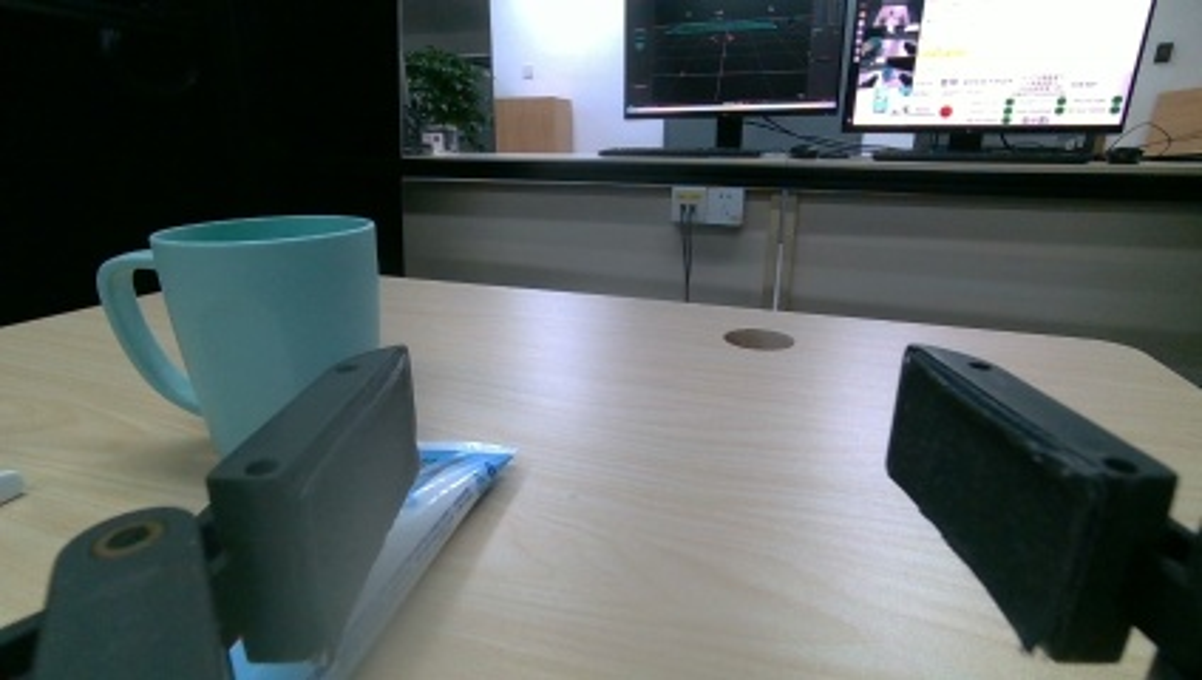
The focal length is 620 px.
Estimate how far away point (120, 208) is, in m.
1.237
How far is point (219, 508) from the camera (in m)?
0.062
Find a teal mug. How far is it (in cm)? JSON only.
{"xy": [267, 279], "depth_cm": 23.2}
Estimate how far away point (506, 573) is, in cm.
20.3
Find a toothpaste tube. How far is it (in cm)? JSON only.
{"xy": [460, 463], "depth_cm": 24.2}
